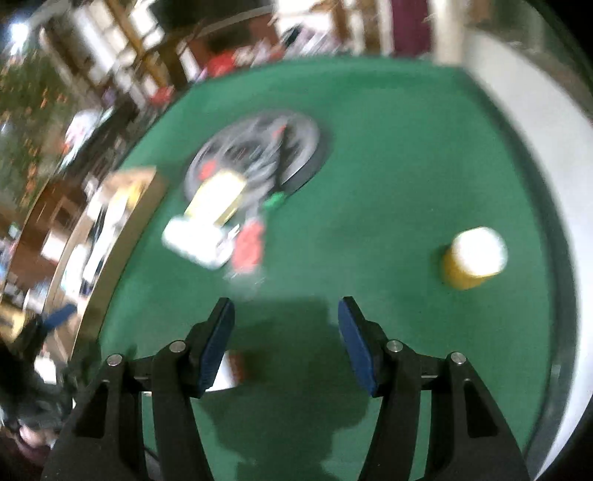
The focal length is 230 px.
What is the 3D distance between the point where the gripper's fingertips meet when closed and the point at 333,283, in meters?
0.07

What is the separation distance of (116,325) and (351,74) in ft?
1.96

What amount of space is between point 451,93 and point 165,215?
54.5 cm

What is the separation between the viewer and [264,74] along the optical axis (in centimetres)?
46.9

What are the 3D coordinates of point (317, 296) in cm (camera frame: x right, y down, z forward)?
(2.7, 4.3, 18.4)

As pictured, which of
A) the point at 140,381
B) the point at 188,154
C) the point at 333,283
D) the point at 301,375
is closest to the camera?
the point at 140,381

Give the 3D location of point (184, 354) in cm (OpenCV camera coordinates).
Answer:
(-3.6, 4.0, 7.0)

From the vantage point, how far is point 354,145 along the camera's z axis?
259 mm

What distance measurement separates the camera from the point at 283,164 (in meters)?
0.27

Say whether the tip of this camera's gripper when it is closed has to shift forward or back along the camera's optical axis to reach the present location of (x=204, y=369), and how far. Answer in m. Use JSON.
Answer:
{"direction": "back", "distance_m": 0.060}

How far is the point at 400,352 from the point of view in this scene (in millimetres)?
70

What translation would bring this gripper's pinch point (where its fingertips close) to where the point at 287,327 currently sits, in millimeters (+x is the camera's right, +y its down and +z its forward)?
(0, 31, 49)

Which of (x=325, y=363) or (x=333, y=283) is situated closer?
(x=325, y=363)

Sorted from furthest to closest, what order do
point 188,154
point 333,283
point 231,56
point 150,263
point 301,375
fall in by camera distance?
point 231,56 → point 188,154 → point 150,263 → point 333,283 → point 301,375

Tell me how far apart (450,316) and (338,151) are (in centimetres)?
22.0

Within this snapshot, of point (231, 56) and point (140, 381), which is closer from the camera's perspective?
point (140, 381)

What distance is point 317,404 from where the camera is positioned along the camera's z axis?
0.14 meters

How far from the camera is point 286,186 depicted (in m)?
0.25

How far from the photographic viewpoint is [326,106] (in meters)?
0.32

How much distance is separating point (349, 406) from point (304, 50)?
1.92 metres

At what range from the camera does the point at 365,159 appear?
24.2 centimetres

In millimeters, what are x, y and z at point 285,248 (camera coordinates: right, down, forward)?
(0, 3, 214)

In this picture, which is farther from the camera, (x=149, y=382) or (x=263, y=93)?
(x=263, y=93)

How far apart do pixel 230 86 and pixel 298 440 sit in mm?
694

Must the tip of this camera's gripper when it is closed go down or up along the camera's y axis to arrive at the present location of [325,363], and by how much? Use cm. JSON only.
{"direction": "down", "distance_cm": 5.4}

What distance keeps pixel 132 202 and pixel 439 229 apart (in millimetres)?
408

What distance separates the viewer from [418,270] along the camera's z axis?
0.17m
